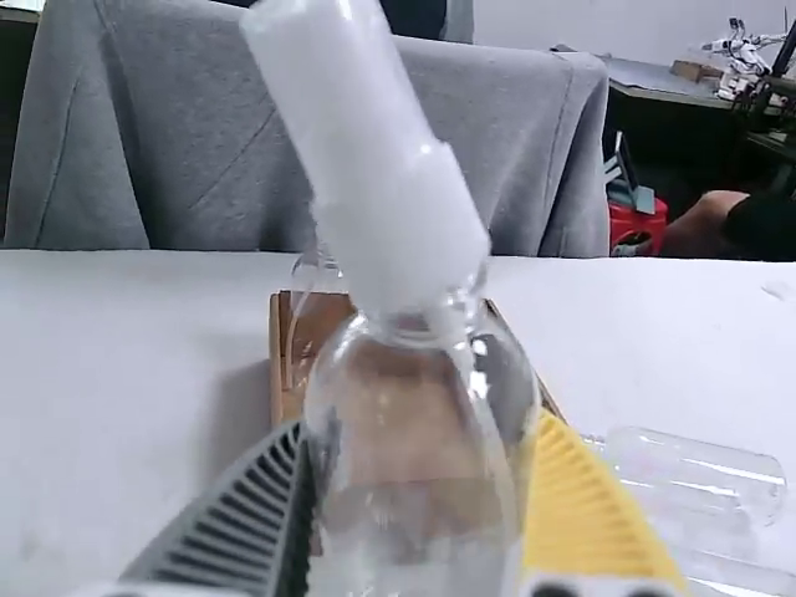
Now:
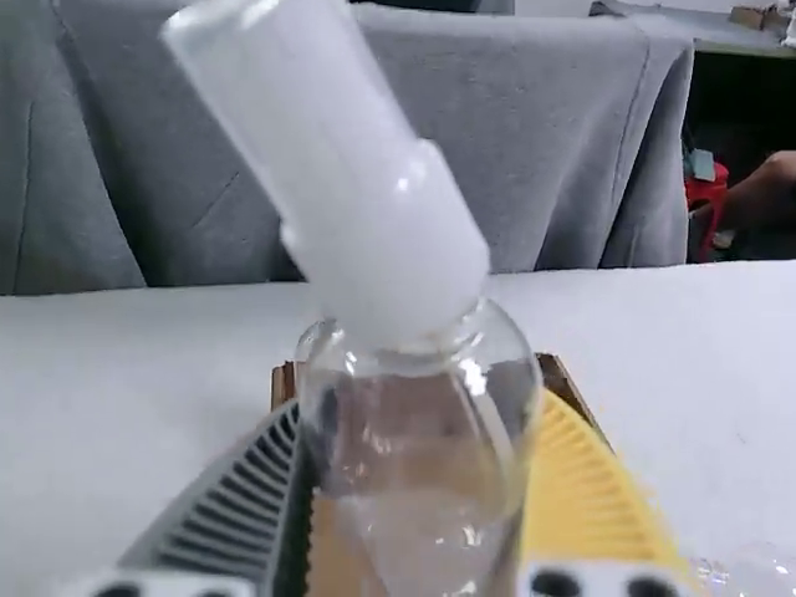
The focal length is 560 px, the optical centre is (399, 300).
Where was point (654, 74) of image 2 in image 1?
[577, 98]
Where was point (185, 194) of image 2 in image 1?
[192, 174]
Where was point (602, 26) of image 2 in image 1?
[537, 55]
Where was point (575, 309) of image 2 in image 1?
[513, 288]
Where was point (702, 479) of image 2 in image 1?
[602, 407]
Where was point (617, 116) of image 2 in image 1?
[547, 131]
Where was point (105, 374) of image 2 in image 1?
[119, 317]
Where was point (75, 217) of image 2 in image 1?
[98, 188]
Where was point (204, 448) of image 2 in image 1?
[207, 371]
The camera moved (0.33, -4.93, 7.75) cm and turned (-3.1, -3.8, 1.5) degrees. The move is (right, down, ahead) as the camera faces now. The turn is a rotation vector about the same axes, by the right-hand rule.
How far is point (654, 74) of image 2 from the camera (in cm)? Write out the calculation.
In image 1: (577, 98)
Lens distortion: small
Corrected for the turn = (577, 98) rotated by (3.1, 3.8, -1.5) degrees = (617, 52)
Disparity in x = 617 - 654 = -37 px
Pixels from centre = 617 - 399 = 218 px
Depth = (focal length * move right - pixels from centre * move ahead) / disparity = (560 * 0.33 - 218 * 7.75) / (-37) = (184.8 - 1689.5) / (-37) = -1504.7 / (-37) = 40.7 cm
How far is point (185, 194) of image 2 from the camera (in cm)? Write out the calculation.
In image 1: (192, 174)
Lens distortion: small
Corrected for the turn = (192, 174) rotated by (3.1, 3.8, -1.5) degrees = (227, 150)
Disparity in y = 150 - 194 = -44 px
Pixels from centre = 150 - 300 = -150 px
Depth = (focal length * move down - pixels from centre * move ahead) / disparity = (560 * (-4.93) - (-150) * 7.75) / (-44) = (-2760.8 - (-1162.5)) / (-44) = -1598.3 / (-44) = 36.3 cm
